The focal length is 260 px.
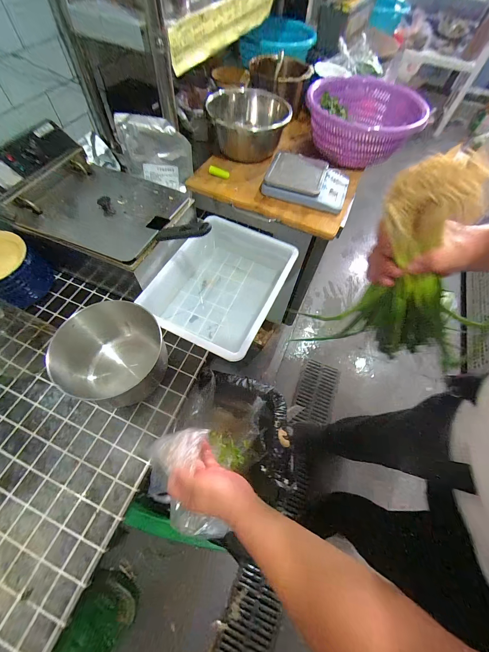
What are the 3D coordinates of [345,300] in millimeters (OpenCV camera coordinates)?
(615, -155, 1580)

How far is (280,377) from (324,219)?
0.884 m

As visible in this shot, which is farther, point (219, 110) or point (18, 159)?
point (219, 110)

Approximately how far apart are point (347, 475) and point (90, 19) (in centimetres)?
149.5

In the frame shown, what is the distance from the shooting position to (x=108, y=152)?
0.787 metres

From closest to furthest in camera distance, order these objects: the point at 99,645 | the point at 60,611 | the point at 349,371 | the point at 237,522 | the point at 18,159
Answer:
1. the point at 237,522
2. the point at 60,611
3. the point at 18,159
4. the point at 99,645
5. the point at 349,371

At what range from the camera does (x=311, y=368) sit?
4.582 feet

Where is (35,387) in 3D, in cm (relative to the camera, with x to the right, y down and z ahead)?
(-45.9, 13.5, 56.9)

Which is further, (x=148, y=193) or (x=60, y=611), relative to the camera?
(x=148, y=193)

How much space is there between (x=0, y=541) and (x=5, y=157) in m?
0.742

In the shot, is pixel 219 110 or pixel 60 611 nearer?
pixel 60 611

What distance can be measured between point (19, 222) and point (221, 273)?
1.546 ft

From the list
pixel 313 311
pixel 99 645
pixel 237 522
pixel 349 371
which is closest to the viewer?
pixel 237 522

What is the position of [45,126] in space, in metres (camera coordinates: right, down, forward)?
(-0.461, -0.462, 0.601)

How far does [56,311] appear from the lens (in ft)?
2.149

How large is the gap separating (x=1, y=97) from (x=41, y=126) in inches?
2.94

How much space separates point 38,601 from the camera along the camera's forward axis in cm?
41.4

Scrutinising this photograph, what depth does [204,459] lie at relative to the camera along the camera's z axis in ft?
1.510

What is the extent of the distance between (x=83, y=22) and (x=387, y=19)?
1822mm

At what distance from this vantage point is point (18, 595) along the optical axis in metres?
0.415

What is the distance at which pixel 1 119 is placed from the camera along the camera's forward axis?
1.937 feet

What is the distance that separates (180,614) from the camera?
2.911 ft

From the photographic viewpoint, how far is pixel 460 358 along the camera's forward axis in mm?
416
